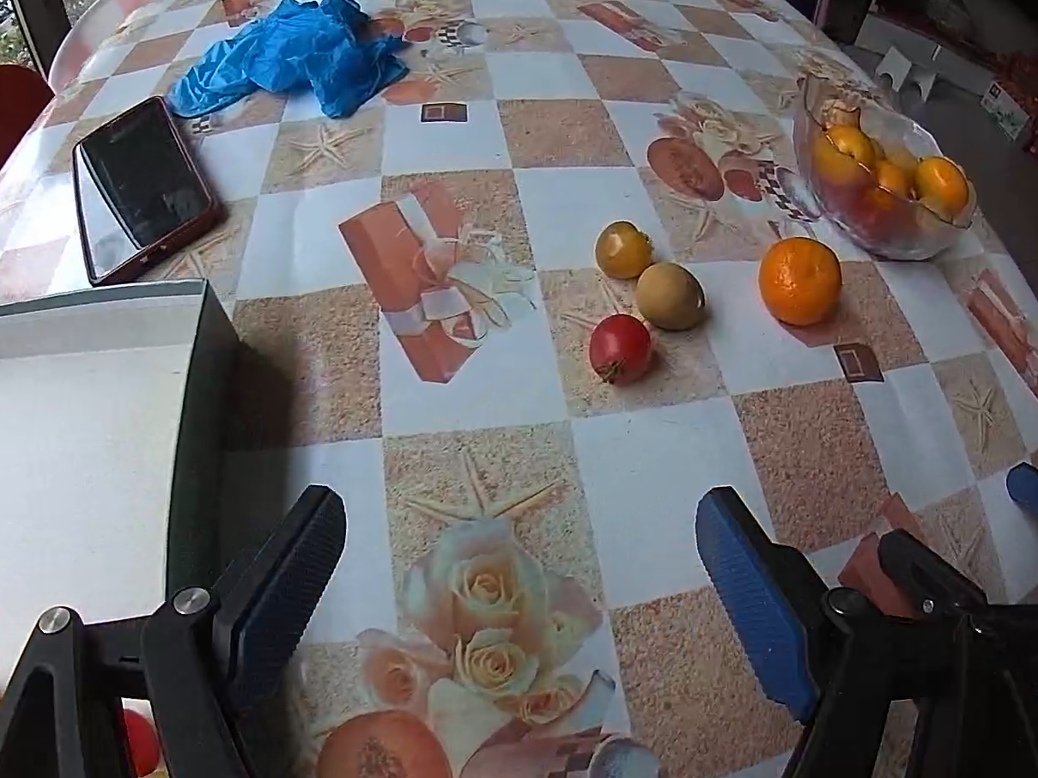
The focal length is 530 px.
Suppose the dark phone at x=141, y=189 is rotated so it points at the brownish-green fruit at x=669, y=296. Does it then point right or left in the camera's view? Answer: right
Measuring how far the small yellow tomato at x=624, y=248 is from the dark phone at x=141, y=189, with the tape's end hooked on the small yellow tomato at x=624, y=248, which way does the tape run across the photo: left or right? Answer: left
